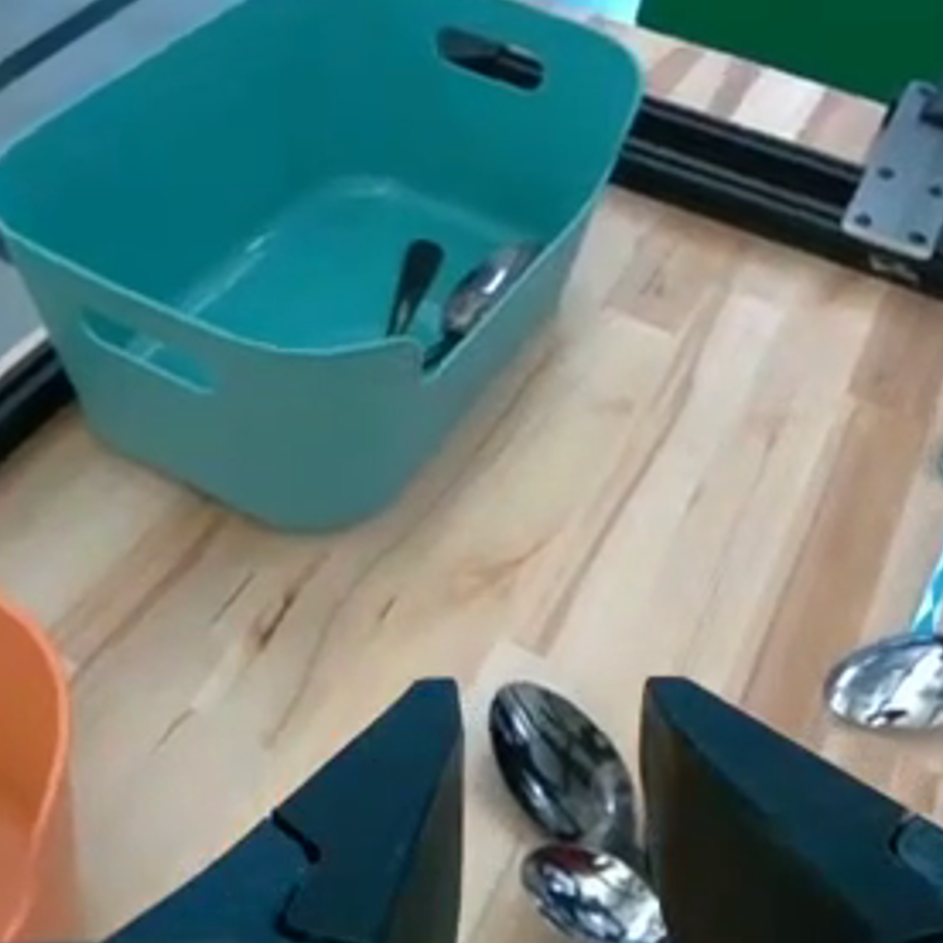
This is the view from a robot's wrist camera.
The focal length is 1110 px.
1. Scanning this image right to left, as in Arabic, would you reach the teal bin at <216, 199> before or after the centre?
After.
2. Is more or less of the teal bin at <216, 199> found on the photo's right half than on its left half?
Less.
